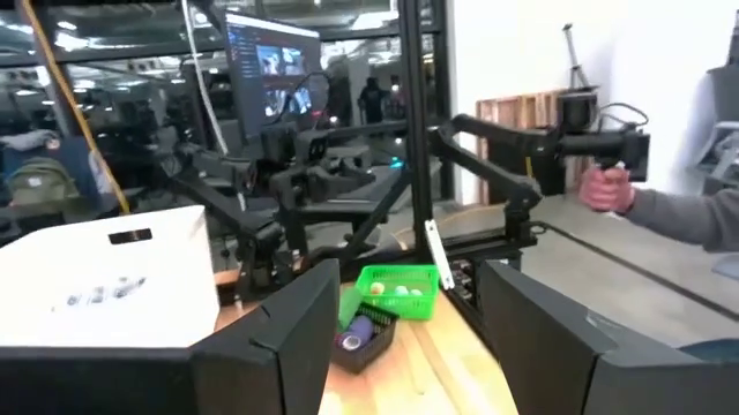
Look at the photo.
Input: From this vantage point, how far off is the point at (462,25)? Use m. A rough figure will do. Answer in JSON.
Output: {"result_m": 2.73}
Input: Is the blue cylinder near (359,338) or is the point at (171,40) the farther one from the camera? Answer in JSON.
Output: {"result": "point at (171,40)"}
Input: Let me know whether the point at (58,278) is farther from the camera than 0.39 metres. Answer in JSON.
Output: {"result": true}
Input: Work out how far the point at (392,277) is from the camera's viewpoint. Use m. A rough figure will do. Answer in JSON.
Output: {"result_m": 0.74}
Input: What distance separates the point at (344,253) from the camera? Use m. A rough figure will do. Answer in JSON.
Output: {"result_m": 0.81}
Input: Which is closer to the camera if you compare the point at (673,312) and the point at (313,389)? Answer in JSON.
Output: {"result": "point at (313,389)"}
